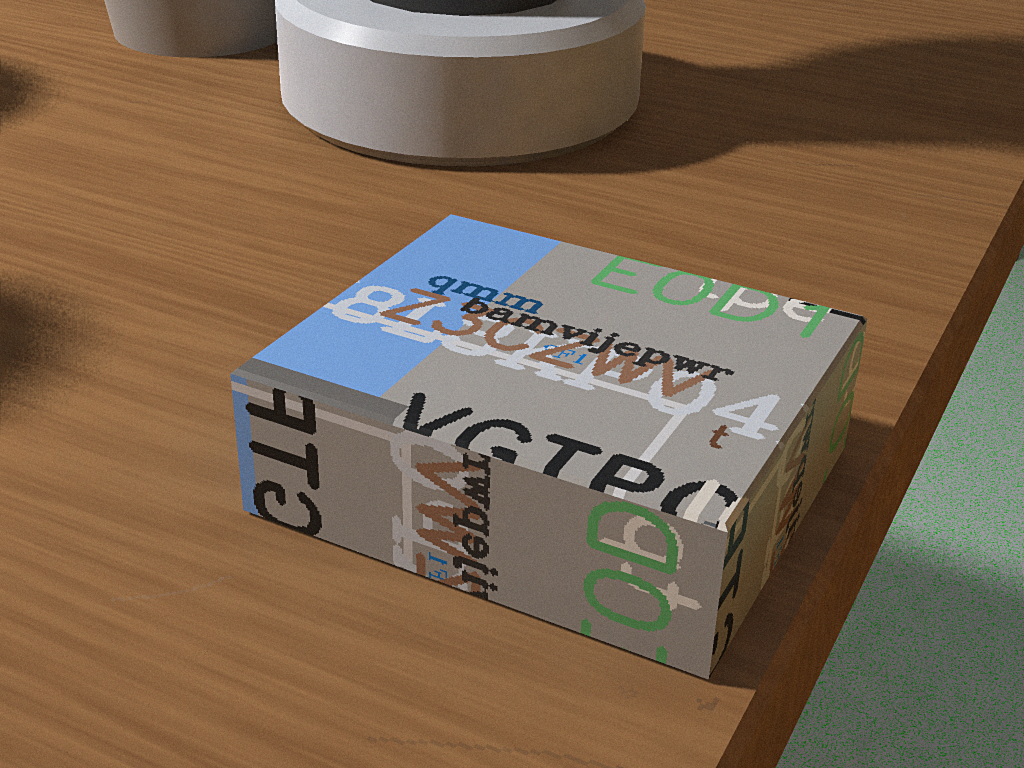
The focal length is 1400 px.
Question: camera to the spot at pixel <371, 380> longer than camera to the spot at pixel <446, 45>? Answer yes or no.
Answer: No.

Question: farther from camera: the box near <555, 431> than the spot at pixel <966, 348>? Answer yes or no.
Answer: No.

Question: What's the distance from my viewpoint to the spot at pixel <449, 508>?
Answer: 215 millimeters.

Question: What's the distance to the spot at pixel <780, 570> from the camera position?
Answer: 230 millimeters.

